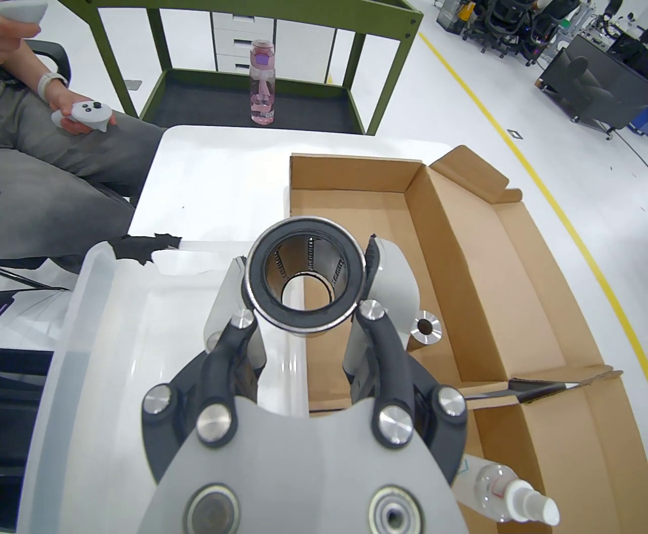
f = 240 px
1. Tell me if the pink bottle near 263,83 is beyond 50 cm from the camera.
Yep.
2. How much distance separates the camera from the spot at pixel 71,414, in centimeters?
It's 22.2 cm away.
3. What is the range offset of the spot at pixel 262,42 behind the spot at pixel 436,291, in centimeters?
Roughly 28.4 cm farther from the camera.
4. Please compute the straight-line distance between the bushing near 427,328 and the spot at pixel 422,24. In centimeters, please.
I'd say 432.0 cm.
